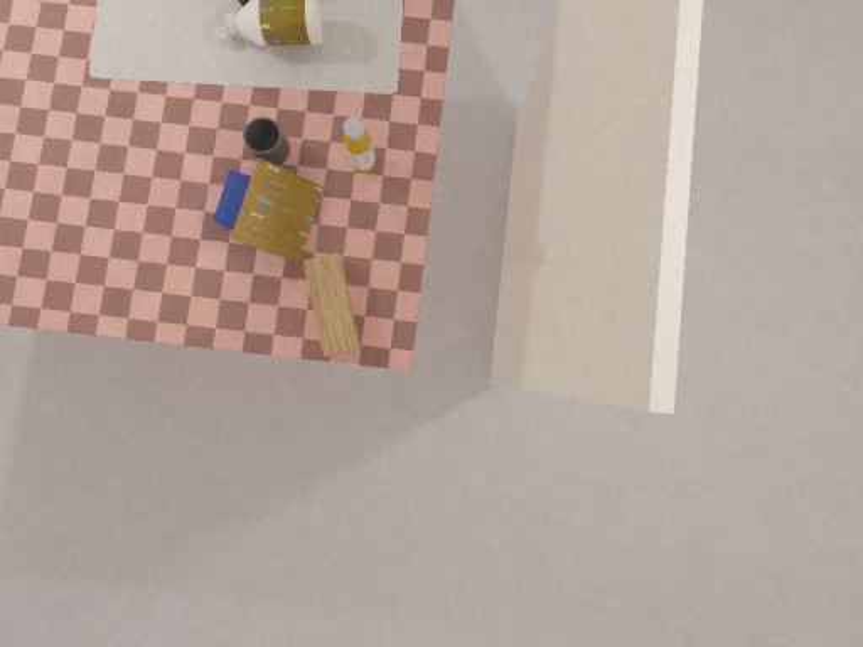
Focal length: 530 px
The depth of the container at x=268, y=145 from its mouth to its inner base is 4.7 cm.
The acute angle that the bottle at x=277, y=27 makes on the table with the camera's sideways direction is 2 degrees.
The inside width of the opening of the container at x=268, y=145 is 5.5 cm.
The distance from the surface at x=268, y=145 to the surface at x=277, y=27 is 18.8 cm.
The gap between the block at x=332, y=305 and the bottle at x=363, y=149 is 15.1 cm.
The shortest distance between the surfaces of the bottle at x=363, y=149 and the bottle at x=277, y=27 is 19.0 cm.
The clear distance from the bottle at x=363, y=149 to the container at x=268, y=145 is 10.8 cm.
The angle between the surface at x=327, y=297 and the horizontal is 0 degrees.
